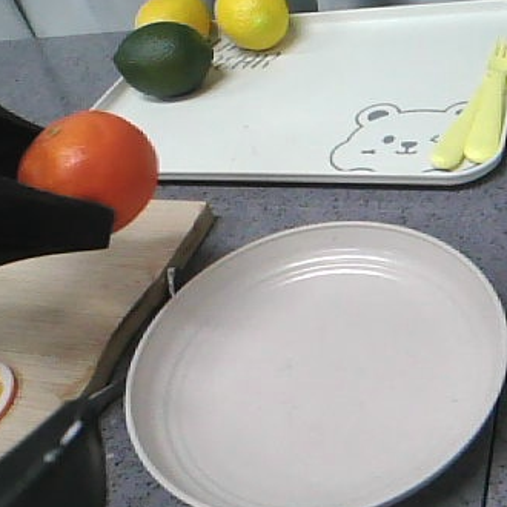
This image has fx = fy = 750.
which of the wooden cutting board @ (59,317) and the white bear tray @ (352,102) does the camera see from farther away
white bear tray
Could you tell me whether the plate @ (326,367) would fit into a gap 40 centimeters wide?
yes
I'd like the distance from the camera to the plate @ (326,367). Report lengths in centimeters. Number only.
40.2
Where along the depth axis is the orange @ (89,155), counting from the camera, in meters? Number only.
0.372
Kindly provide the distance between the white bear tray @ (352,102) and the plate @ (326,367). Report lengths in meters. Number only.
0.278
